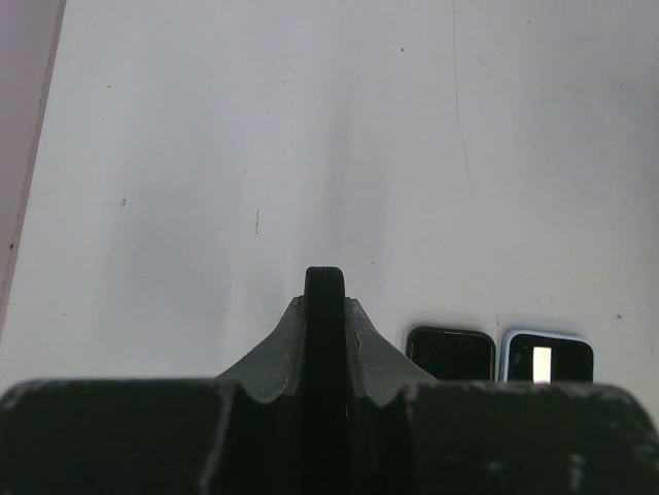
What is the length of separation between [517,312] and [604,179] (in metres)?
0.151

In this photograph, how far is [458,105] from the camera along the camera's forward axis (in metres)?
0.393

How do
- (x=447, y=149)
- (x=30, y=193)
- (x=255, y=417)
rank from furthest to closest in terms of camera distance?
(x=30, y=193), (x=447, y=149), (x=255, y=417)

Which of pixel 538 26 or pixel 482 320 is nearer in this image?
pixel 482 320

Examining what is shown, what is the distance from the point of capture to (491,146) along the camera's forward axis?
1.262 ft

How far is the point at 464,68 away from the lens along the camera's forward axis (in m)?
0.398

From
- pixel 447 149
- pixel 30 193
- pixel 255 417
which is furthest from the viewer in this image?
pixel 30 193

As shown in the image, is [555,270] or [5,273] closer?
[555,270]

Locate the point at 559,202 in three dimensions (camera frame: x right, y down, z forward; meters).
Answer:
(0.211, -0.045, 0.372)

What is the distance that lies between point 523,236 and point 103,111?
44.2cm

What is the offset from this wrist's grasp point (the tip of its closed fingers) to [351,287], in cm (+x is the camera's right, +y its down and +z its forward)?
(1.9, 1.6, 22.5)

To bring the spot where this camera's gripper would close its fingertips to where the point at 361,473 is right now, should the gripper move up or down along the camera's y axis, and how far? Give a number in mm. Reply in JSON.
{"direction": "down", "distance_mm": 20}

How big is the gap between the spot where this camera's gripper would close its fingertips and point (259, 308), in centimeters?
24.0

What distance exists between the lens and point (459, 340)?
0.350 metres

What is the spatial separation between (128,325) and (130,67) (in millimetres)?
271

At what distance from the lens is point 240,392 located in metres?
0.041

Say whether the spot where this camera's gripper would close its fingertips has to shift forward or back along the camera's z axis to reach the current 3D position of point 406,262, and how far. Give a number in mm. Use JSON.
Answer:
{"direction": "forward", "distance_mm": 225}

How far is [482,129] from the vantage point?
38.8cm

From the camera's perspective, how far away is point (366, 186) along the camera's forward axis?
0.387m

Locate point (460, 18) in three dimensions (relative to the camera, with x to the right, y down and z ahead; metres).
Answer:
(0.130, -0.237, 0.407)

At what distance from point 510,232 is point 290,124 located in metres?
0.236

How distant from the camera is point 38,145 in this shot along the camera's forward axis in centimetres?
42.1

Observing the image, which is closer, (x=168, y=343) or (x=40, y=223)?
(x=168, y=343)

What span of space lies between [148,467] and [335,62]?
433 millimetres

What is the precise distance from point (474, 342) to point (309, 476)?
0.291 m

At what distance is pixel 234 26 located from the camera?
16.71 inches

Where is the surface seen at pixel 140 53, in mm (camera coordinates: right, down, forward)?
(-207, -212, 428)
